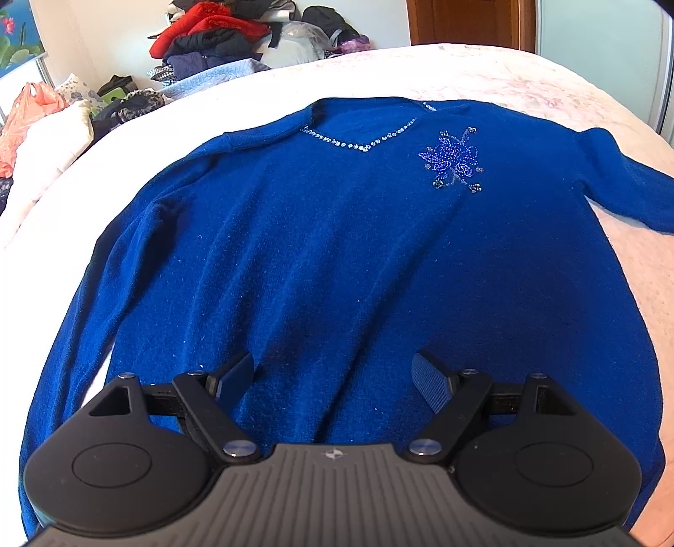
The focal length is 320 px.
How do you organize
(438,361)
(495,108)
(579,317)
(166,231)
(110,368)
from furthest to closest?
(495,108) > (166,231) > (110,368) > (579,317) > (438,361)

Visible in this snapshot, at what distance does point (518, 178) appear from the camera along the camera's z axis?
0.766 ft

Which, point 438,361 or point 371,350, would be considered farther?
point 371,350

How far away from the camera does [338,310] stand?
0.181 m

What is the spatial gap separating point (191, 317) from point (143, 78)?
2.922 m

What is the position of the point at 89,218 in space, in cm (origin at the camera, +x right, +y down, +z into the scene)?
(-34.6, -8.5, 34.1)

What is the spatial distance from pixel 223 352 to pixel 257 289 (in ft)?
0.169

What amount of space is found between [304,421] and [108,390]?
92 millimetres

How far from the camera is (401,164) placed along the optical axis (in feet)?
0.890

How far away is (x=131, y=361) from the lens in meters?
0.187

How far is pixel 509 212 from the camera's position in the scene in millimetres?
209

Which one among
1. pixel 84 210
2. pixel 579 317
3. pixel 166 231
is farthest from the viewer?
pixel 84 210

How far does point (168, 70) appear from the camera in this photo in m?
1.297

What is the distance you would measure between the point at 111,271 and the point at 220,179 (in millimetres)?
151

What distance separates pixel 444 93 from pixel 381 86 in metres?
0.103

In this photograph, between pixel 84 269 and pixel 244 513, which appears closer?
pixel 244 513

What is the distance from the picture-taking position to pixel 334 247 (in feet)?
0.699

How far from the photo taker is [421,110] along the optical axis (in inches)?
13.26

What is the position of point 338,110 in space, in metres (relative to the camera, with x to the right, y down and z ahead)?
(0.005, -0.218, 0.367)

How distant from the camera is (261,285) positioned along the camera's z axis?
20.8cm

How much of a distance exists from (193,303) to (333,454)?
17.1cm

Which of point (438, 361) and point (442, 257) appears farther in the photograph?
point (442, 257)

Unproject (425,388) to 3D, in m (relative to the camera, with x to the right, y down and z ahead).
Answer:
(0.036, 0.043, 0.115)
